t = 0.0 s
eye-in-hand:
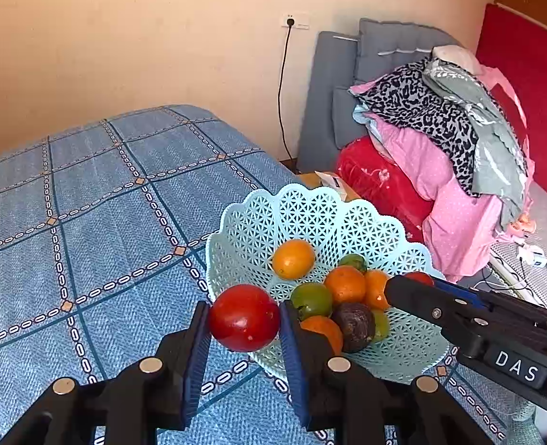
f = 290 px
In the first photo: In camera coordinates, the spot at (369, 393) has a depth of 7 cm.
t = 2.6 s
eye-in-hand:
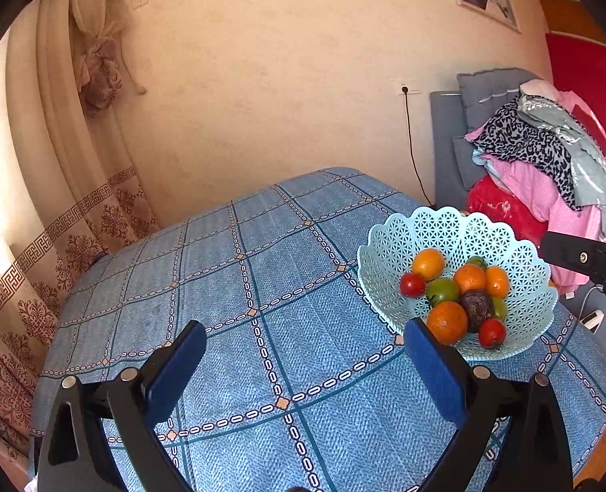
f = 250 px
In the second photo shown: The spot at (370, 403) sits 17 cm from the camera.
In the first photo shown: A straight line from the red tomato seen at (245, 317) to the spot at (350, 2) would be 177 cm long.
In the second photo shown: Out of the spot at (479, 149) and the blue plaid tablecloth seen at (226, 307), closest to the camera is the blue plaid tablecloth seen at (226, 307).
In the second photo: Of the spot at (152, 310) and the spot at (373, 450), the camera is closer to the spot at (373, 450).
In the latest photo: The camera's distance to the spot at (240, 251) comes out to 41 cm.
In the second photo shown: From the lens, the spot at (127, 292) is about 38 cm away.
